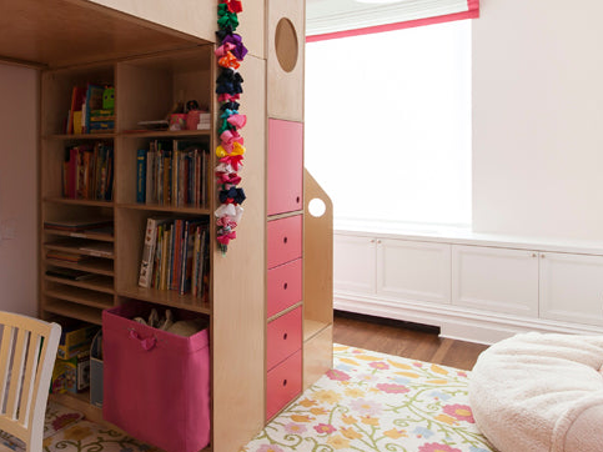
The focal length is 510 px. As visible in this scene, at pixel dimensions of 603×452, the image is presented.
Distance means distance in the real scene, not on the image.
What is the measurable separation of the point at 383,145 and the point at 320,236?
5.61ft

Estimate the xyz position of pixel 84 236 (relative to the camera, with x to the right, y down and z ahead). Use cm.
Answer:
(-119, 5, 256)

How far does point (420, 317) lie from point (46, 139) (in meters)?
2.98

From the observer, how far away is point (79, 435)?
2.42 m

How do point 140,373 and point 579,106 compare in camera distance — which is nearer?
point 140,373

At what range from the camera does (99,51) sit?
2312 millimetres

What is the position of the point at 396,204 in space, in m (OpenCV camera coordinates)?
(0.73, -0.24, 4.69)

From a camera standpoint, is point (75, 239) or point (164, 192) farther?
point (75, 239)

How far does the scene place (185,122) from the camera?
2217 mm

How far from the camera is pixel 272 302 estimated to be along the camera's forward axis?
2.56m

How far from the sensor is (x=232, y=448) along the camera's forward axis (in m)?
2.36

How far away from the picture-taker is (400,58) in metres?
4.41

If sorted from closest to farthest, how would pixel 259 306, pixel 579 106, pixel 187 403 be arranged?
pixel 187 403
pixel 259 306
pixel 579 106

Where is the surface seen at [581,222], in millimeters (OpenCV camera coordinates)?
(1809, -80, 3996)

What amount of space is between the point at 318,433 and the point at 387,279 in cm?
182

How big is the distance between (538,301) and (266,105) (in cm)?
247

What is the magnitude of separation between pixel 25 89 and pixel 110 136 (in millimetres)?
661

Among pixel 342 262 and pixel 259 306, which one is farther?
pixel 342 262

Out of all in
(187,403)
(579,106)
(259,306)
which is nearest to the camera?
(187,403)

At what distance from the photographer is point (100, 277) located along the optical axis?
2683 millimetres

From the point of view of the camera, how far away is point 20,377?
1.58m

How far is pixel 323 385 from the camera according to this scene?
3219 mm

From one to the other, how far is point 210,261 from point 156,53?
3.21ft
